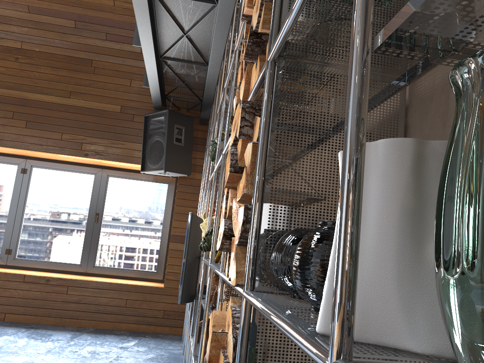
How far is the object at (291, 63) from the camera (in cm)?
122.9
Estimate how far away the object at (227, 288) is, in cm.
246.0
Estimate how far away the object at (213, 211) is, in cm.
452.7
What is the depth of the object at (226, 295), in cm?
223.4
